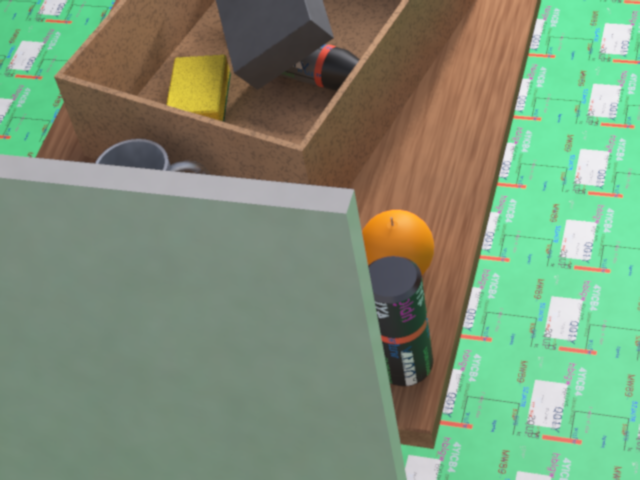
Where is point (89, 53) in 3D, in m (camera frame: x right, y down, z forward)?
(-0.246, -0.199, 1.529)

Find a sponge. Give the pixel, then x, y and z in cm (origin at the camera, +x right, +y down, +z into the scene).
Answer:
(200,85), at (-13.2, -17.1, 158.3)

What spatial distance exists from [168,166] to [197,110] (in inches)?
5.70

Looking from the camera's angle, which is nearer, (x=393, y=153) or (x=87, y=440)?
(x=87, y=440)

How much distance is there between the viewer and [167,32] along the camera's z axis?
1.65m

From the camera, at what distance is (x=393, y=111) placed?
5.068 ft

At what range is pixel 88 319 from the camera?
1050 millimetres

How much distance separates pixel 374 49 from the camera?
4.773ft

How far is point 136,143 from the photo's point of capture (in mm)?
1458

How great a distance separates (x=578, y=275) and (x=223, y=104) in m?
0.89

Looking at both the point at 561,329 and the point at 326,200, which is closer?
the point at 326,200

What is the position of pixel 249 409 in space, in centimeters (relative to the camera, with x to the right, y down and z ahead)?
(-5.4, 12.9, 109.1)

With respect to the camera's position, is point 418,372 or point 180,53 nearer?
point 418,372

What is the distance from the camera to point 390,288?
1234 mm

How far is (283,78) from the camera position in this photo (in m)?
1.62

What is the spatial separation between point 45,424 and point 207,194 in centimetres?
37.8

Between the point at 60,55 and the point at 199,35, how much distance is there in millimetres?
1189

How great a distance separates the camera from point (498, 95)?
1.56m
